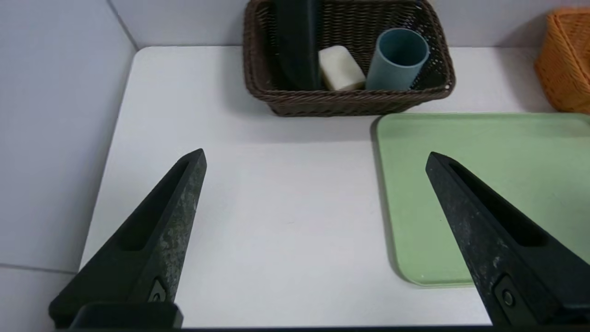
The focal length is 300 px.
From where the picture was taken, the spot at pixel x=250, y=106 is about 51.0 cm away.
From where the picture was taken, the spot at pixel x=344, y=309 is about 37.9 cm away.
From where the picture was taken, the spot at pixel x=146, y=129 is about 48.8 cm away.
